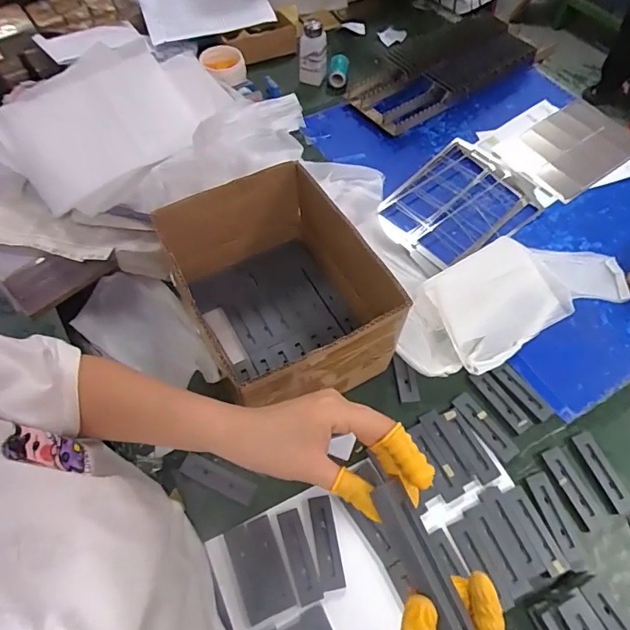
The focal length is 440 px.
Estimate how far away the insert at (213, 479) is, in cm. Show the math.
Edge pixels: (183, 460), (253, 495)
Physical size ≈ 10.9 cm
Size in pixels = √((253 - 183)² + (495 - 460)²) = 78 px
Distance from the camera = focal length · physical size / size in pixels = 440 · 10.9 / 78 = 61.5 cm
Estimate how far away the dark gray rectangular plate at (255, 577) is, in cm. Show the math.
Edge pixels: (242, 524), (273, 615)
Physical size ≈ 12.3 cm
Size in pixels = √((273 - 242)² + (615 - 524)²) = 96 px
Distance from the camera = focal length · physical size / size in pixels = 440 · 12.3 / 96 = 56.4 cm
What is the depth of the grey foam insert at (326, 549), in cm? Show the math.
Edge pixels: (317, 497), (334, 590)
Physical size ≈ 12.3 cm
Size in pixels = √((334 - 317)² + (590 - 497)²) = 95 px
Distance from the camera = focal length · physical size / size in pixels = 440 · 12.3 / 95 = 57.0 cm
